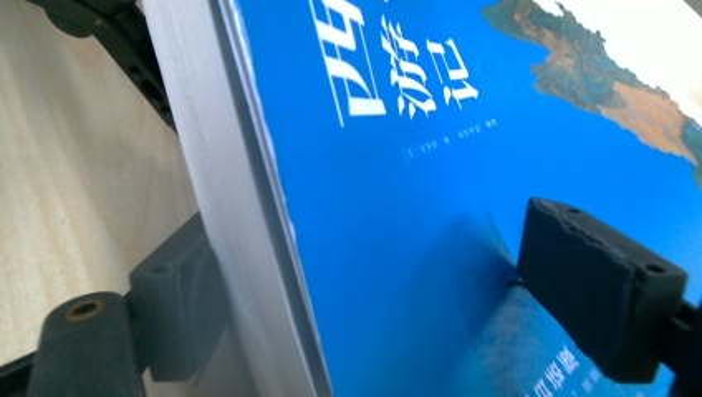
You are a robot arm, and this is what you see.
How far is pixel (38,159) from where the picture was taken? (in inches)
4.2 inches
By what amount is pixel (75,58) deeper than pixel (20,341)? (in inches)
1.6 inches
From the camera, how far is pixel (553,209)? (in inches)
3.2 inches
Compute the depth of pixel (151,247) in camera coordinates. (in inches)
4.1 inches
So how far away from us is pixel (163,37) in this picture? (in inches)
2.5 inches
Can you tell how far pixel (192,262) is from the camera? (in inches)
2.6 inches
How much distance lies between pixel (20,341) and pixel (163,37), point to point? (in inches)
3.2 inches
